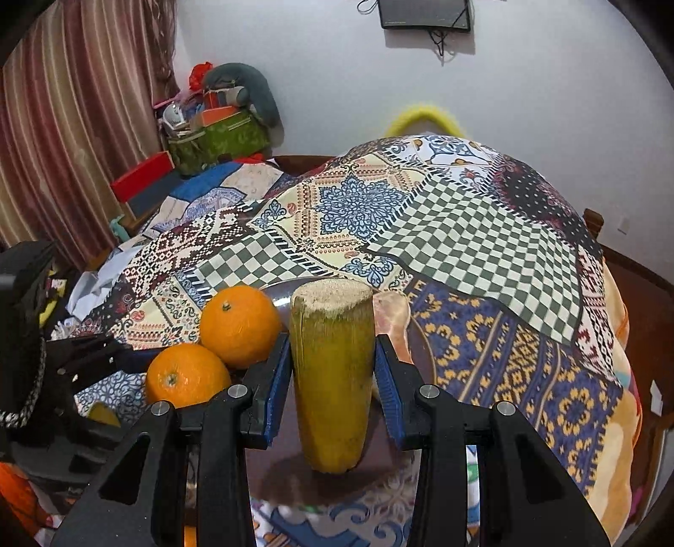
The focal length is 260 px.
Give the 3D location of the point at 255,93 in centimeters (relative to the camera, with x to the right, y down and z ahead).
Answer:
(-46.6, -105.9, 121.3)

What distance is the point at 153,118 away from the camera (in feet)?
3.990

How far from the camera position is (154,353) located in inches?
5.92

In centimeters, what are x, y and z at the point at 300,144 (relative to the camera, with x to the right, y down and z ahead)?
(-22.3, -81.4, 150.0)

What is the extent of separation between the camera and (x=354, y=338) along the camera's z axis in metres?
0.098

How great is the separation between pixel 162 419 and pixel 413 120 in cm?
138.3

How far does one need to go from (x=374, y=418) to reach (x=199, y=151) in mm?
1620

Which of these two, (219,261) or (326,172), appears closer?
(219,261)

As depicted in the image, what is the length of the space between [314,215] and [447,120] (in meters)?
1.102

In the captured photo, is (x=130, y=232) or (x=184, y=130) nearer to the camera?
(x=130, y=232)

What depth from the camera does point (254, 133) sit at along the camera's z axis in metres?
1.408

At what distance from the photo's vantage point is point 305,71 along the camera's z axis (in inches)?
44.18

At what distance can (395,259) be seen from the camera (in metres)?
0.281

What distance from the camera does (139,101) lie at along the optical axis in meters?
1.059

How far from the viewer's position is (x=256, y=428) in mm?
63

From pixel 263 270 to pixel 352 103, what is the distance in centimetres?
127.6

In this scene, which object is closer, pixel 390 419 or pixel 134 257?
pixel 390 419

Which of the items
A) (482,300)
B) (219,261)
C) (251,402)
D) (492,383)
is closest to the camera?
(251,402)

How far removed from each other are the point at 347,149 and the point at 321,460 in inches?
60.16

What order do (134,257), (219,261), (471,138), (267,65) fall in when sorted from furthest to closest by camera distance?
1. (267,65)
2. (471,138)
3. (134,257)
4. (219,261)

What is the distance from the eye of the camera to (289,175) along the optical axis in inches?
34.89

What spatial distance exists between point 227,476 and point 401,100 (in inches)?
55.09

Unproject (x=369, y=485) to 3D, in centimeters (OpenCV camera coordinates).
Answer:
(2.0, 12.4, 11.5)
